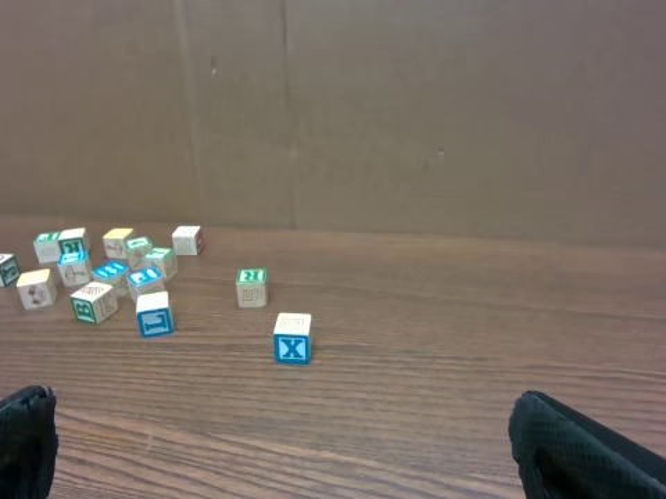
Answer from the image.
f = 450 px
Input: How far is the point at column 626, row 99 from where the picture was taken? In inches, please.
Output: 20.4 inches
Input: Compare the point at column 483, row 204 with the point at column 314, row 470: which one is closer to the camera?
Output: The point at column 314, row 470
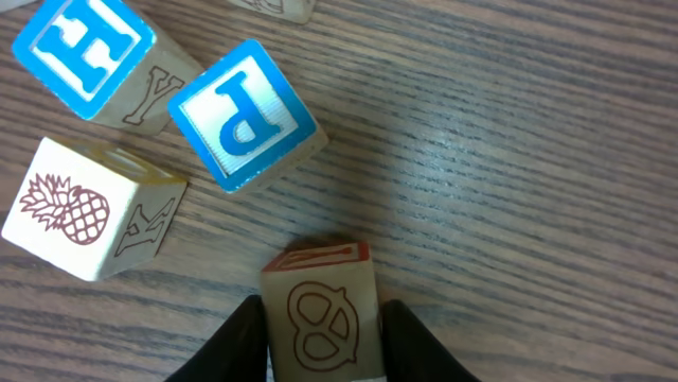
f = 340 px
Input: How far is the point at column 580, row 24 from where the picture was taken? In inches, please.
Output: 4.3 inches
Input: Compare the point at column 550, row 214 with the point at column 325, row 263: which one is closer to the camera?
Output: The point at column 325, row 263
